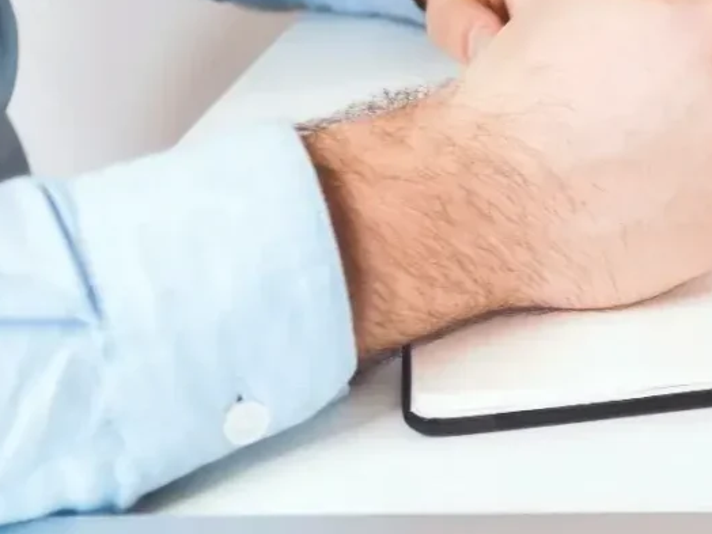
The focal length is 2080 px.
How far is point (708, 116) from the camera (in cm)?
61.3
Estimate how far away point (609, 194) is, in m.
0.610
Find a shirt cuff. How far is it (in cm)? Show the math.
Location: (211, 300)
Opposite edges: (185, 470), (230, 133)
Span in pixels = sqrt((230 - 185)^2 + (470 - 133)^2) = 340 px
Physical span: about 9.4 cm
Distance from the camera = focal length * physical span / span in pixels = 2080 * 9.4 / 340 = 57.5 cm
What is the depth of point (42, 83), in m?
1.257
